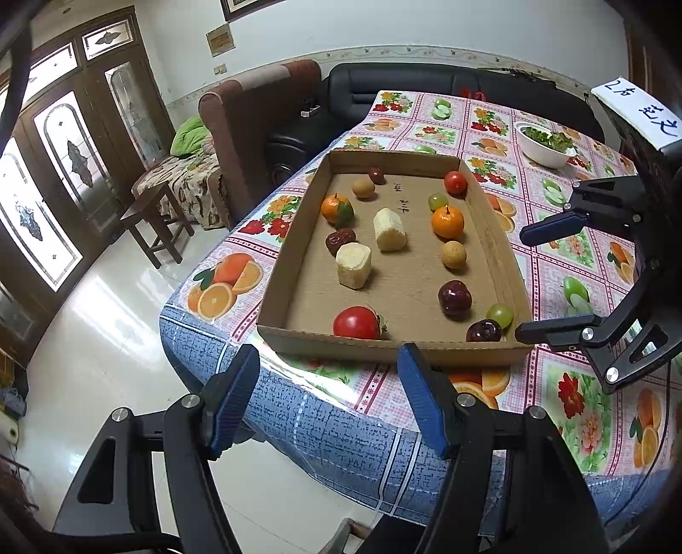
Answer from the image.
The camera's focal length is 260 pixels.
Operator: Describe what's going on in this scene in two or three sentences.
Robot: A shallow cardboard box holding an assortment of fruits and other small food items sits on a table with a colourful fruit-and-flower tablecloth. Black gripper fingers with blue pads reach in from the bottom and the right. Behind the table is a room with seating, a pale tiled floor and doors with decorated glass.
Operator: How far is the point seen at (455, 182) located from the shallow cardboard tray seen at (503, 238)? Tell me briefly.
Robot: roughly 12.7 cm
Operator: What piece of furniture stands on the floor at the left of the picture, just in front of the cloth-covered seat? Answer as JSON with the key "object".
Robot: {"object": "wooden stool"}
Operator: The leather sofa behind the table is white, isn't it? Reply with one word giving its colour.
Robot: Black
